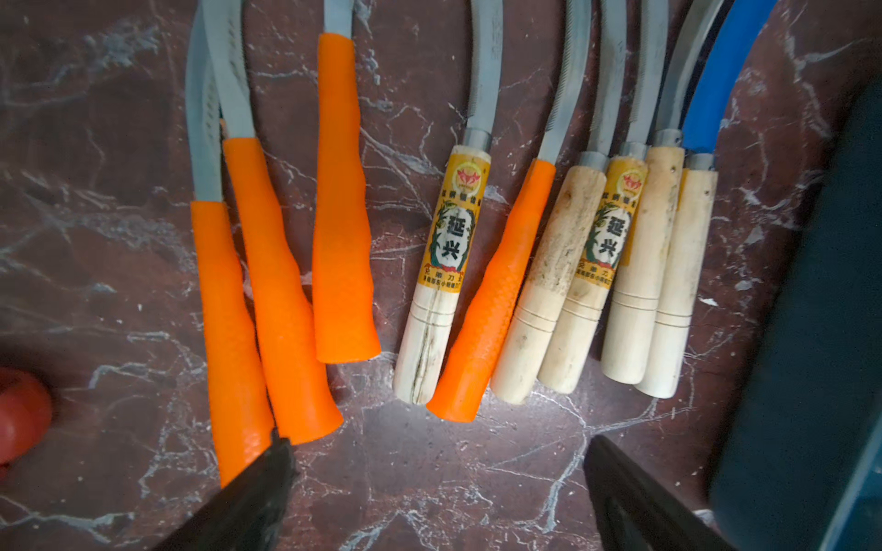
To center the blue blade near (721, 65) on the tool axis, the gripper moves 6.2 in to the right and 4.2 in up.
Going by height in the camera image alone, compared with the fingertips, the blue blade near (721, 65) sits higher.
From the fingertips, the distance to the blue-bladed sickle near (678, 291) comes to 6.6 in.
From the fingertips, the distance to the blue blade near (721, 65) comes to 9.3 in.
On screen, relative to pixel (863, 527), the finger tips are higher.
